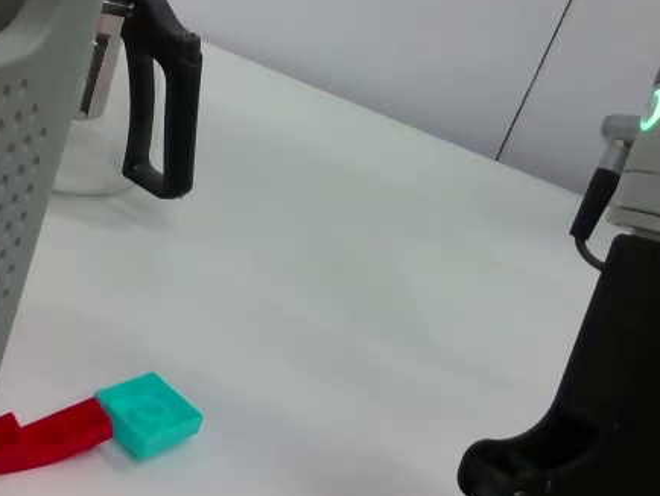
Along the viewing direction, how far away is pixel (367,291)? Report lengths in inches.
21 inches.
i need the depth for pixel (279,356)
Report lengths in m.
0.45 meters.
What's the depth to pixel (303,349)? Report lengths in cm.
46 centimeters.
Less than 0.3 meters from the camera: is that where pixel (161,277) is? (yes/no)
No.
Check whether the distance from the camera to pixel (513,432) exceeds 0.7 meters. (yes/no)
No.
